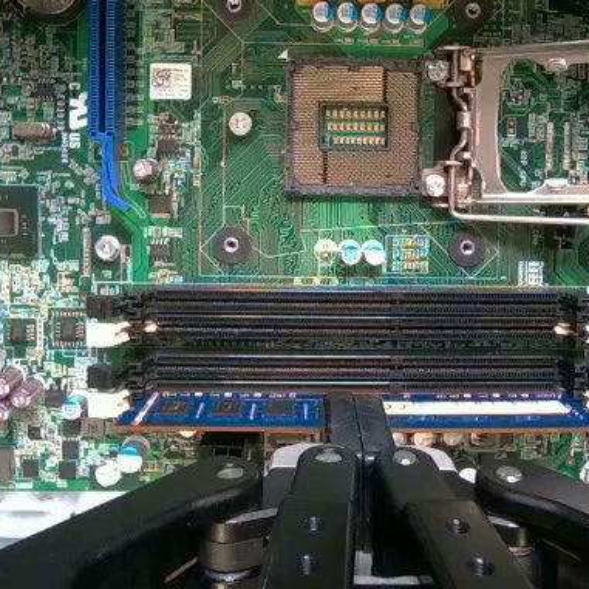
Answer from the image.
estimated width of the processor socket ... 4 cm.
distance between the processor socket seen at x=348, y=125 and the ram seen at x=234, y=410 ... 9 cm.
